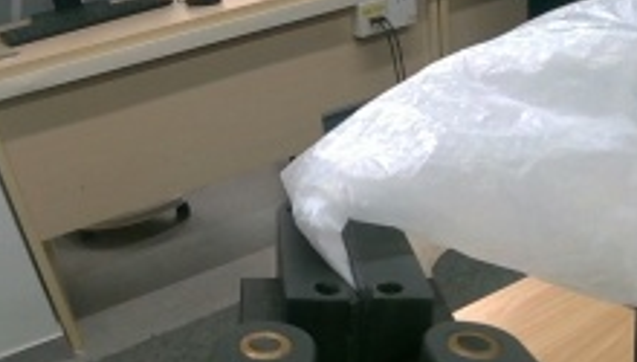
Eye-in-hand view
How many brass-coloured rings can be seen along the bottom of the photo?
Two
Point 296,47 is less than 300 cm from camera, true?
Yes.
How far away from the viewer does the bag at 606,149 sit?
Approx. 12 cm.
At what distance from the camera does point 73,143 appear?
Approx. 140 cm.
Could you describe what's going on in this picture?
A black gripper is pinching the corner of a whitish, see-through plastic bag or sheet that stretches off to the right. Behind it is a pale wooden desk with dark items on top, standing on a grey floor. A bit of light wooden surface also shows at the lower right.
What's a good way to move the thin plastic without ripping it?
Keep a firm pinch and lift slowly, without yanking.
